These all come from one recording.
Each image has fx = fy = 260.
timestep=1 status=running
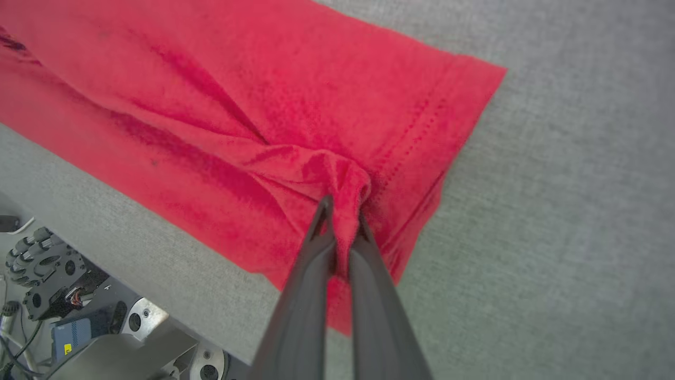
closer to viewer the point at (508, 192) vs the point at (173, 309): point at (508, 192)
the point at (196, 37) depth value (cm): 11.8
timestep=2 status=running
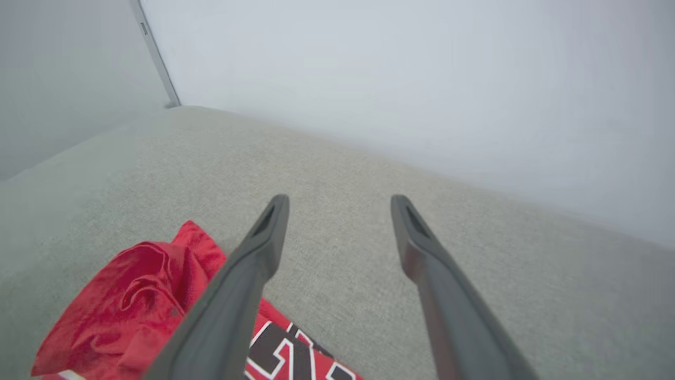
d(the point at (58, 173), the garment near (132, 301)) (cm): 41.3
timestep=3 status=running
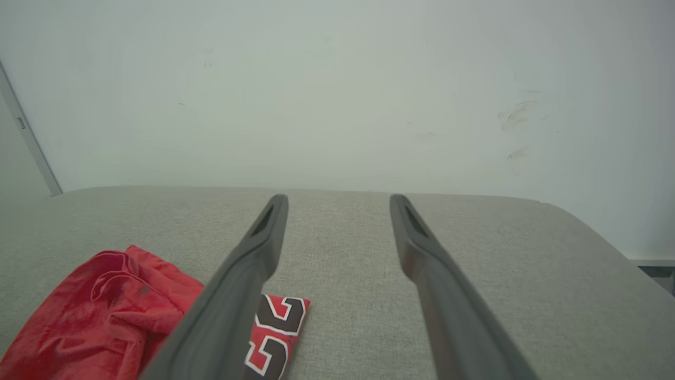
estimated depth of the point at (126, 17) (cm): 62.2
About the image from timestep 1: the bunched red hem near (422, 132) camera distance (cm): 9.9
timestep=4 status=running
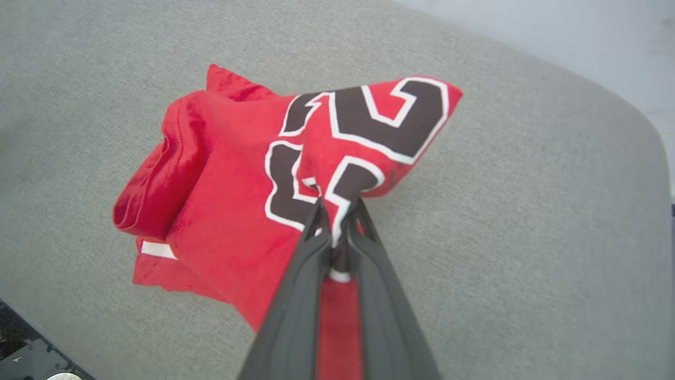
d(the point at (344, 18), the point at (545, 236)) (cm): 31.3
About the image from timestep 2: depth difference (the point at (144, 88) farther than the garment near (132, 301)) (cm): 74.8
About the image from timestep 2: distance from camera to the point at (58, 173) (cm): 41.4
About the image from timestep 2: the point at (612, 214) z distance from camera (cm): 43.7
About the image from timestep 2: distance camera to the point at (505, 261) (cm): 26.2
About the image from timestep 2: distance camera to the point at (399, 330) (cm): 21.1
